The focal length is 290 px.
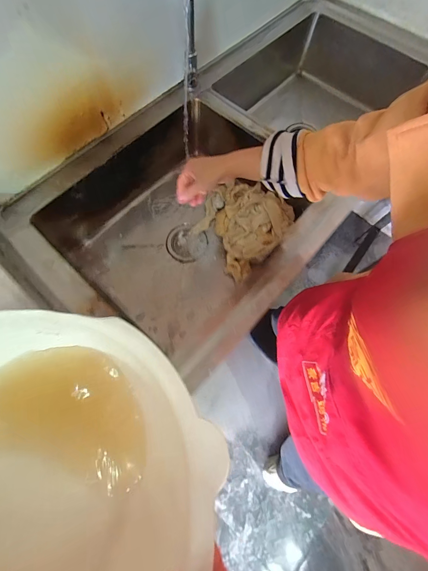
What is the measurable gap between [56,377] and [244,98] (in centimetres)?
91.4

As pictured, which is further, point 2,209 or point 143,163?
point 143,163

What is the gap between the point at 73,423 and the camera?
32.3 centimetres

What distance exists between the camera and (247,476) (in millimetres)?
1115

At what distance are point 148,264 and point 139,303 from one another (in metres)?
0.107

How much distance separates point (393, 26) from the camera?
0.713 m

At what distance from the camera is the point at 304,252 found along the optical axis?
0.575 m

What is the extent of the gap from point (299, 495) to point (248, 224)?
3.277ft

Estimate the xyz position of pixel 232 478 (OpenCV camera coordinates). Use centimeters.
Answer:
(6.5, 68.4, 110.5)

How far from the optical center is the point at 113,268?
0.744 metres

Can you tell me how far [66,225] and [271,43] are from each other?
2.520 ft

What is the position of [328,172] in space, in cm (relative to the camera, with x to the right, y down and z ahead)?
(16.1, -16.1, 39.4)

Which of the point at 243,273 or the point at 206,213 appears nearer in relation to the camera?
the point at 243,273

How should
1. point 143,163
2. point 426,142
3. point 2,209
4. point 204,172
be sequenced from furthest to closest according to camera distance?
point 143,163, point 2,209, point 204,172, point 426,142

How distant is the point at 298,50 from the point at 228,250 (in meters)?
0.718

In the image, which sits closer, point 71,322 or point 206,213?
point 71,322

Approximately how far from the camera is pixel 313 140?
0.383 metres

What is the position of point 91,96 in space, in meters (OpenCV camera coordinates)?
(-0.258, -0.399, 0.556)

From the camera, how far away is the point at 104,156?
0.623 metres

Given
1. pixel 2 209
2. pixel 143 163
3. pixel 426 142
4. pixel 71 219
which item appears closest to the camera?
pixel 426 142

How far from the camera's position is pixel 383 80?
775 millimetres

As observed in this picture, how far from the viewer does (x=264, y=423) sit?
1.172 metres

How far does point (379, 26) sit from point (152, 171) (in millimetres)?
734
